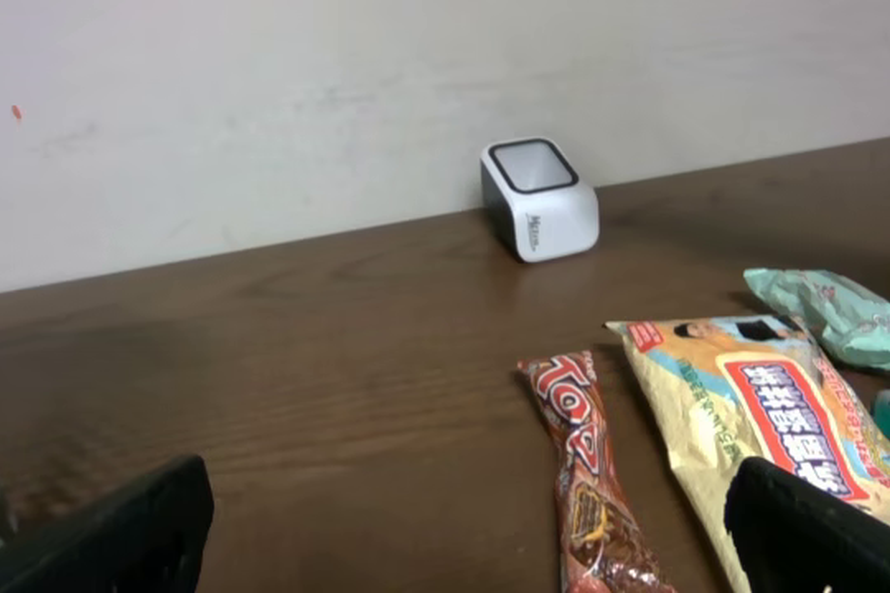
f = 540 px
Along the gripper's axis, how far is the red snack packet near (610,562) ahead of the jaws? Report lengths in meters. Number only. 0.089
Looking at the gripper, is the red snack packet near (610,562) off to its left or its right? right
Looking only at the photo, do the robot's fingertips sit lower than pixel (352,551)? no
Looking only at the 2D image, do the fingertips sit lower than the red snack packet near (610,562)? no
